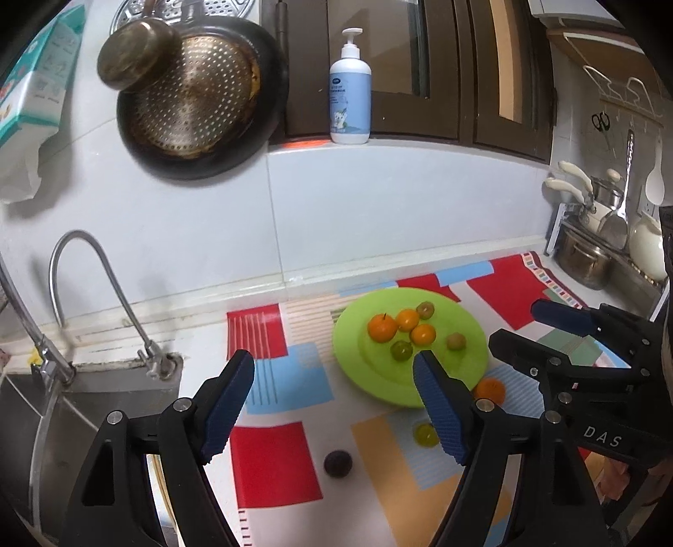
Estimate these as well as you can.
<question>What is the distance between pixel (356, 491) and pixel (212, 472), measured point to point, in inches?</question>
<answer>5.9 inches.</answer>
<question>How distant is pixel (298, 416) from pixel (405, 281), in inches?</question>
<answer>11.5 inches.</answer>
<question>For pixel (298, 416) and pixel (213, 219), whose distance to the camera is larger?</question>
<answer>Pixel (213, 219).</answer>
<question>Measure pixel (213, 219) to pixel (399, 77), straight line. (Unit: inches)</question>
<answer>15.6 inches.</answer>
<question>Pixel (399, 77) or pixel (212, 472), which one's closer?</question>
<answer>Pixel (212, 472).</answer>
